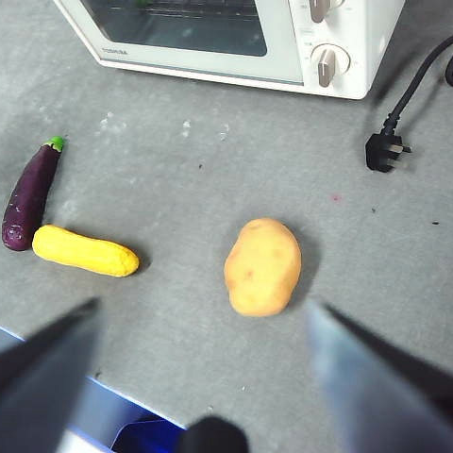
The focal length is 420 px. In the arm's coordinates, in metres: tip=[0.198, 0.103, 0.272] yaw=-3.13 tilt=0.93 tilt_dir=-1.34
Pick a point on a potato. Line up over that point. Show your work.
Potato: at (261, 269)
Going straight down, the gripper lands at: (289, 412)
Error right in the picture ≈ -0.008 m
Error up in the picture ≈ 0.103 m
Picture right, in the arm's axes = (cos(yaw), sin(yaw)) = (cos(-3.13), sin(-3.13)) = (-1.000, -0.012)
Picture up, in the arm's axes = (-sin(yaw), cos(yaw)) = (0.012, -1.000)
Move = error right × picture right + error up × picture up = -0.008 × (-1.000, -0.012) + 0.103 × (0.012, -1.000) = (0.009, -0.103) m
New position = tip + move = (0.198, 0.103) + (0.009, -0.103) = (0.207, 0.000) m
Distance to move = √(0.009² + (-0.103)²) = 0.103 m
Lined up already (within 0.02 m)? 0.103 ≥ 0.02, so no
